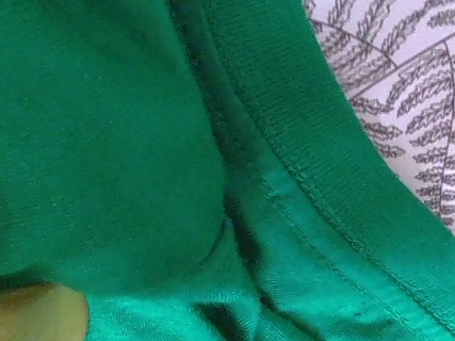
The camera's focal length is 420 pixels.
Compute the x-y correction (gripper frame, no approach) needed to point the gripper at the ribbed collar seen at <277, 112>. Move the gripper 0.1 centimeters right and 3.9 centimeters up.
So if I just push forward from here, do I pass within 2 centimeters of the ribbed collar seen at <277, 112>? No.
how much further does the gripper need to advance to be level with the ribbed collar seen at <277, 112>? About 0.9 centimeters, forward only.
